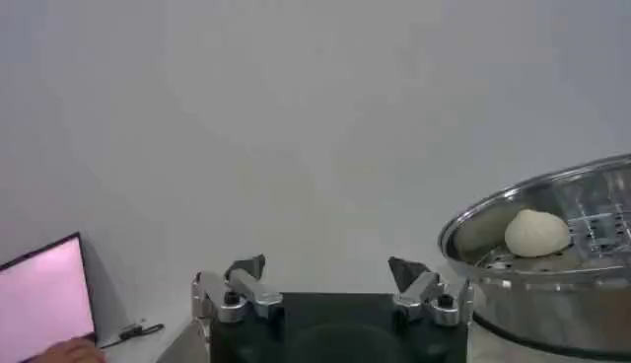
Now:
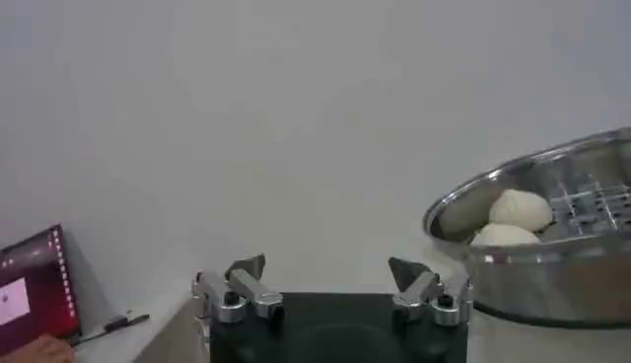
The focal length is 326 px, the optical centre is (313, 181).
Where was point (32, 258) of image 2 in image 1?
[52, 265]
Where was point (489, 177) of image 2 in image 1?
[504, 196]
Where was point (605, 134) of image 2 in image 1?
[625, 157]
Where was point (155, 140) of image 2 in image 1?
[173, 153]
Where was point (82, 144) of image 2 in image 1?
[103, 156]
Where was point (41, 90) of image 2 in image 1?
[67, 103]
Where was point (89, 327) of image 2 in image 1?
[105, 335]
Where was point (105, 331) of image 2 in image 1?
[121, 340]
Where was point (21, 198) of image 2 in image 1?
[44, 207]
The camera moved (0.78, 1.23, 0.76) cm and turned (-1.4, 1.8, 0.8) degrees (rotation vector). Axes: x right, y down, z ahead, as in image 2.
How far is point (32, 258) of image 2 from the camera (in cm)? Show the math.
Same point in image 1: (52, 265)
Lens distortion: small
With the camera's turn undone = (52, 265) rotated by (1.4, -1.8, -0.8) degrees = (38, 262)
Disparity in x = 38 - 32 = 6 px, too small to triangulate
Depth ≈ 72.4 cm
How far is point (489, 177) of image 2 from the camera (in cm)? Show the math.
Same point in image 1: (504, 196)
Lens distortion: small
With the camera's turn undone = (504, 196) rotated by (1.4, -1.8, -0.8) degrees = (490, 185)
Disparity in y = 185 - 177 = 8 px, too small to triangulate
Depth ≈ 46.5 cm
